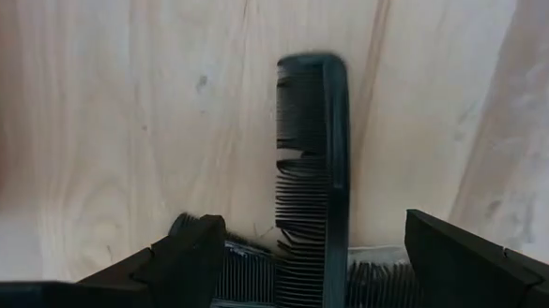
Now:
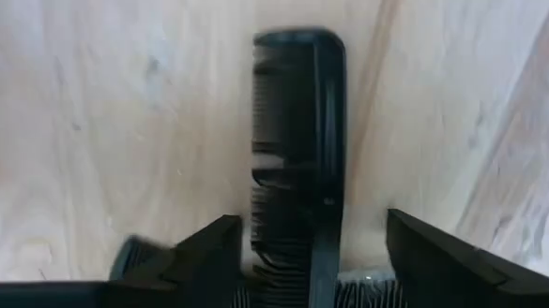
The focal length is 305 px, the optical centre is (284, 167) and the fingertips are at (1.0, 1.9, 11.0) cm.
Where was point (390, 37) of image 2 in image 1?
[381, 56]
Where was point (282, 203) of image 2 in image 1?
[300, 188]
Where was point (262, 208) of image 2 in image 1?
[283, 192]
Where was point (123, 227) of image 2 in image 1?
[173, 208]
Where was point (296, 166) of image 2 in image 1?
[310, 157]
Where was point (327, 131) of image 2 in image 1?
[334, 129]
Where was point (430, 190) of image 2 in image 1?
[424, 177]
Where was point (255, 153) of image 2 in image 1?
[278, 147]
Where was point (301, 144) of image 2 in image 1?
[314, 141]
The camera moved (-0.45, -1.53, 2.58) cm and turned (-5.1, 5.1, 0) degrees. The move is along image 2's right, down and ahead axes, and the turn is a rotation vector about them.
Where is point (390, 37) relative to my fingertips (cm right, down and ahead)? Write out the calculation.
Match in image 1: (381, 56)
Lens distortion: small
Corrected for the turn = (381, 56) rotated by (5.1, -5.1, 0) degrees = (355, 27)
Shift in x = 355 - 390 = -35 px
Pixels from centre = 355 - 284 = 71 px
Depth = (focal length * move right - pixels from centre * move ahead) / shift = (305 * (-0.45) - 71 * 2.58) / (-35) = (-137.25 - 183.18) / (-35) = -320.43 / (-35) = 9.2 cm
Right of the camera = (x - centre x) * depth / focal length = (390 - 284) * 9.2 / 305 = 3.2 cm
Down from the camera = (y - centre y) * depth / focal length = (37 - 167) * 9.2 / 305 = -3.9 cm
Offset = (right, down, depth) - fingertips = (3.2, -3.9, 9.2) - (1.0, 1.9, 11.0) = (2.2, -5.8, -1.8) cm
Between the fingers? no
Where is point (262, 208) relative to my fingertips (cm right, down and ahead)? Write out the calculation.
Match in image 1: (283, 192)
Lens distortion: small
Corrected for the turn = (283, 192) rotated by (5.1, -5.1, 0) degrees = (256, 165)
Shift in y = 165 - 208 = -43 px
Pixels from centre = 165 - 167 = -2 px
Depth = (focal length * move down - pixels from centre * move ahead) / shift = (305 * (-1.53) - (-2) * 2.58) / (-43) = (-466.65 - (-5.16)) / (-43) = -461.49 / (-43) = 10.7 cm
Right of the camera = (x - centre x) * depth / focal length = (262 - 284) * 10.7 / 305 = -0.8 cm
Down from the camera = (y - centre y) * depth / focal length = (208 - 167) * 10.7 / 305 = 1.4 cm
Offset = (right, down, depth) - fingertips = (-0.8, 1.4, 10.7) - (1.0, 1.9, 11.0) = (-1.8, -0.5, -0.3) cm
Between the fingers? yes
